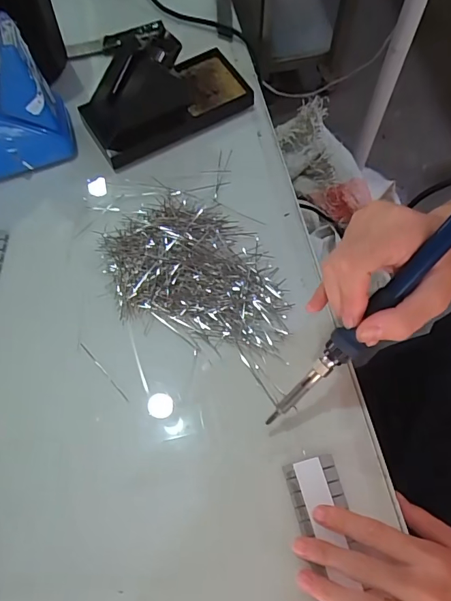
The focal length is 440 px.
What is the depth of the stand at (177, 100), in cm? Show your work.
Edges: (84, 124), (225, 57)
Actual size: about 14.9 cm
Size in the image = sqrt((225 - 84)^2 + (124 - 57)^2) = 156 px
Depth = focal length * actual size / size in the image = 440 * 14.9 / 156 = 42.0 cm
